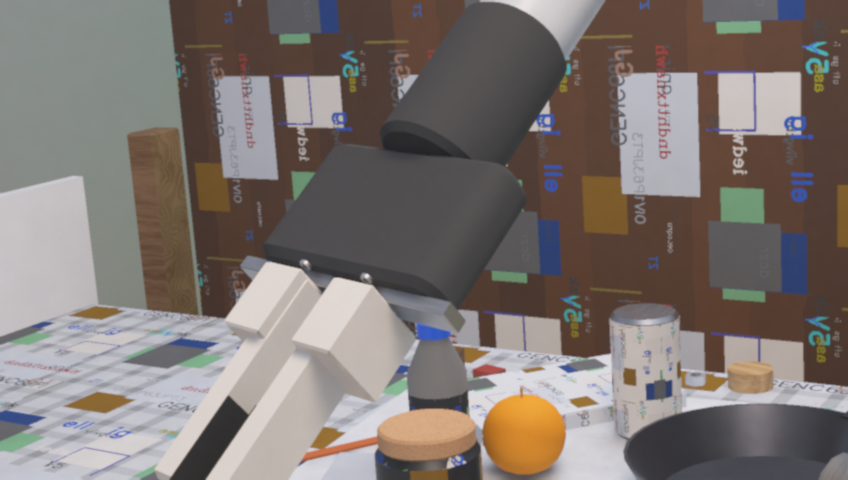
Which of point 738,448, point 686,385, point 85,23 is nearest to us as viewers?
point 738,448

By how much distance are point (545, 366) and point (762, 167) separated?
15.98 inches

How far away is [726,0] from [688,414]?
2.047 feet

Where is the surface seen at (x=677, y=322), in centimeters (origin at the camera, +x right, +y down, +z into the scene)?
(24.0, 7.8, 131.5)

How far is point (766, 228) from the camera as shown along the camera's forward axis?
1722mm

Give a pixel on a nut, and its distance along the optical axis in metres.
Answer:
(695, 379), 1.479 metres

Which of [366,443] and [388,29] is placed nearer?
[366,443]

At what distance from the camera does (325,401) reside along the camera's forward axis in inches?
19.44

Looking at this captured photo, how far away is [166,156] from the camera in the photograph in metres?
2.919

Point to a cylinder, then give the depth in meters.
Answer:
[750,377], 1.442 meters

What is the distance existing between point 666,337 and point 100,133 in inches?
137.12

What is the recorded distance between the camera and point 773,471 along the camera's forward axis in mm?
1228

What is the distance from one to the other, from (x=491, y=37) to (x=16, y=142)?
4.006 meters

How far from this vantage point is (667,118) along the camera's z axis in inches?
69.24

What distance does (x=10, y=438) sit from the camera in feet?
4.818

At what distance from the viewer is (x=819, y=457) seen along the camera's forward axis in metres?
1.243

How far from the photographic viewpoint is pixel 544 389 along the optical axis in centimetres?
145.0

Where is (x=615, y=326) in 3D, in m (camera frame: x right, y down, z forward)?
(0.182, 0.082, 1.317)
